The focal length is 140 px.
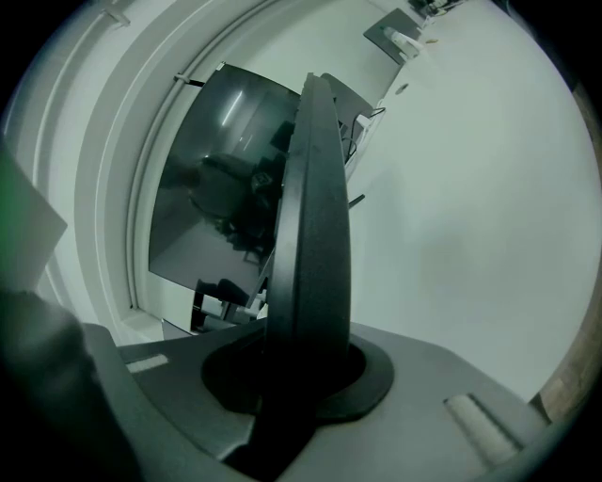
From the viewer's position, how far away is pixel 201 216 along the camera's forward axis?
12.08 inches

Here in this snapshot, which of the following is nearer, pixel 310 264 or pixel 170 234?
pixel 310 264

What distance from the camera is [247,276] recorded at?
0.39m

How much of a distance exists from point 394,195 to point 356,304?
206 millimetres

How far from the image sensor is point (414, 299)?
0.14 metres

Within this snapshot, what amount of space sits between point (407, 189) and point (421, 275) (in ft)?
0.49

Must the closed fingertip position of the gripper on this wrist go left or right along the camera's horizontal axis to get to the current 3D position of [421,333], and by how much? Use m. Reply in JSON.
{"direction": "right", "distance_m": 0.138}

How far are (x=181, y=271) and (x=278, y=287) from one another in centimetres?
45.1

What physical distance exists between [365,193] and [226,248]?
1.227 ft

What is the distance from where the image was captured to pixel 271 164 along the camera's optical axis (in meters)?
0.30

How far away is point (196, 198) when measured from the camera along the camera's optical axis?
0.29 metres

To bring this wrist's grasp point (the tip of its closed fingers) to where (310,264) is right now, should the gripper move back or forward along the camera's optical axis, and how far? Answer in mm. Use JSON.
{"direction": "back", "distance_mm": 44}

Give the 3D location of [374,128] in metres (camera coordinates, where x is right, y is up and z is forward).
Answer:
(0.249, 0.391, 0.377)

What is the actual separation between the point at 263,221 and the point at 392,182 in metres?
0.30

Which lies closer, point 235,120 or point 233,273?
point 235,120

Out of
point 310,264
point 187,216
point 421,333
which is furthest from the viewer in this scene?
point 187,216

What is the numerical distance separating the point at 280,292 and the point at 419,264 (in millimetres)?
182

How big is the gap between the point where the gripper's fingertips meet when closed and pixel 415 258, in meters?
0.17

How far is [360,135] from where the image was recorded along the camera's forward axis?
0.43 metres

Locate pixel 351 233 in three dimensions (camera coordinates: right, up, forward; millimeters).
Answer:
(109, 20, 302)

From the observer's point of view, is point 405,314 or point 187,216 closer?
point 405,314

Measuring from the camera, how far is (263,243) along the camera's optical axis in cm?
36.5

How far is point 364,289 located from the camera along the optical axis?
214 mm

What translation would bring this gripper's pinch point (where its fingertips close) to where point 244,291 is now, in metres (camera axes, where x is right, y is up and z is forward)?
(-0.171, -0.096, 0.303)

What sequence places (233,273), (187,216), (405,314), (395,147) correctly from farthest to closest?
1. (233,273)
2. (187,216)
3. (395,147)
4. (405,314)

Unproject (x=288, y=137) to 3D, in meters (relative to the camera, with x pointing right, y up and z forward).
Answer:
(-0.031, 0.240, 0.282)

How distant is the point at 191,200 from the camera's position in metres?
0.29
